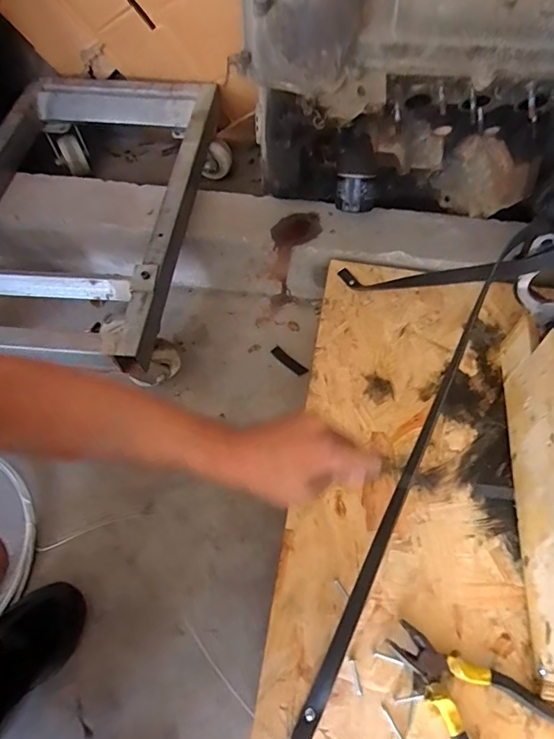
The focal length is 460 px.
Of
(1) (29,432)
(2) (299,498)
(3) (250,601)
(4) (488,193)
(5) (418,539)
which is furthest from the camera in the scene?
(4) (488,193)

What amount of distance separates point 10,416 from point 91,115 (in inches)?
35.35

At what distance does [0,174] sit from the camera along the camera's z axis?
3.264 ft

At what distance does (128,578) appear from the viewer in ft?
2.31

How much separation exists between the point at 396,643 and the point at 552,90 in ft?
2.43

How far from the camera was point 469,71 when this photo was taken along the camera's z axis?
20.03 inches

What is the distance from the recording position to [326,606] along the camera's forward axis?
1.841 feet

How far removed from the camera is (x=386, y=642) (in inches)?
21.31

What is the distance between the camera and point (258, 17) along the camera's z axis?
1.443 feet

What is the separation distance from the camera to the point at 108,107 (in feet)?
3.27

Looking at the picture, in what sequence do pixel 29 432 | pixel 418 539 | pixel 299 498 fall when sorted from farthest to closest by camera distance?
pixel 418 539 > pixel 299 498 > pixel 29 432

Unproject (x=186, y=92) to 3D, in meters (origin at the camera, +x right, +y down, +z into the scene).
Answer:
(-0.193, -0.600, 0.978)

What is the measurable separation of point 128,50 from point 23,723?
49.07 inches

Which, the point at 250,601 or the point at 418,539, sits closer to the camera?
the point at 418,539

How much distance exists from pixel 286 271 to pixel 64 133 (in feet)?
2.16

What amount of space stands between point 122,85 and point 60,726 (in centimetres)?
119.5

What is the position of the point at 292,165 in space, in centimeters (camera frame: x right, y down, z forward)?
(2.6, -33.3, 73.2)

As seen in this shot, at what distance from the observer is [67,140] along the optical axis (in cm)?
109.5

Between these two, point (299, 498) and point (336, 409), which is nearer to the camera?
point (299, 498)

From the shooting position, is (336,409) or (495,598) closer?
(495,598)

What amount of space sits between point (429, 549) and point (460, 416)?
0.668ft

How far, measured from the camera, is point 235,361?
2.966ft

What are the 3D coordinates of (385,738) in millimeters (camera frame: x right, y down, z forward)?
(118, 397, 496)
